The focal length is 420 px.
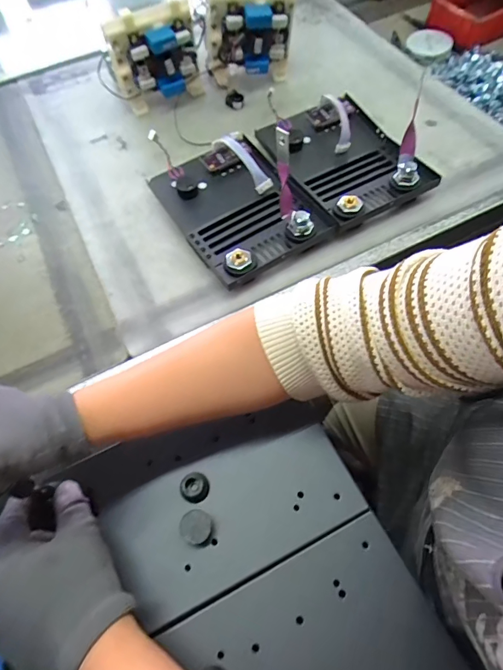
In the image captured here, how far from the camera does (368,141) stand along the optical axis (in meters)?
0.57

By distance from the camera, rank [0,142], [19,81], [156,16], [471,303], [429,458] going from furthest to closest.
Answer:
1. [19,81]
2. [0,142]
3. [156,16]
4. [429,458]
5. [471,303]

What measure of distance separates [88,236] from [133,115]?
245 mm

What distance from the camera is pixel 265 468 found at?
1.193ft

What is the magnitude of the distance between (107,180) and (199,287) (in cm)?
24.1

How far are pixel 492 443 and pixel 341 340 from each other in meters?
0.12

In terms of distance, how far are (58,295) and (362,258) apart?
1.191 ft

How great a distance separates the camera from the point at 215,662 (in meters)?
0.30

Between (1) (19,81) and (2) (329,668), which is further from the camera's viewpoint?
(1) (19,81)

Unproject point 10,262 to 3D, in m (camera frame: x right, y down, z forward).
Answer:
(-0.304, -0.092, 0.523)

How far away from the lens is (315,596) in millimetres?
316

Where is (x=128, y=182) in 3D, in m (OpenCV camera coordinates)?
(-0.172, -0.213, 0.580)

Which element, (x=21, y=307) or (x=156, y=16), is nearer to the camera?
(x=21, y=307)

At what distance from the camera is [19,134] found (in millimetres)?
635

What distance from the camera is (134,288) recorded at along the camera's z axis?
0.49 meters

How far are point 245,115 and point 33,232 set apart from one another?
35.8 cm

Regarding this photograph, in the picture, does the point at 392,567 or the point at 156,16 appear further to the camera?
the point at 156,16

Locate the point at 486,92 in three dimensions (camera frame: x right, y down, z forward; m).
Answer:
(0.414, -0.428, 0.731)

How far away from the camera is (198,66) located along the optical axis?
0.64 metres

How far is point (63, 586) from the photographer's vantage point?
0.28 meters

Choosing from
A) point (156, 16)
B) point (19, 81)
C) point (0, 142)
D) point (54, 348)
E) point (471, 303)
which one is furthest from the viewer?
point (19, 81)

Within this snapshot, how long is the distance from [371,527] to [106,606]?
0.20m

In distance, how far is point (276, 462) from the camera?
366 millimetres
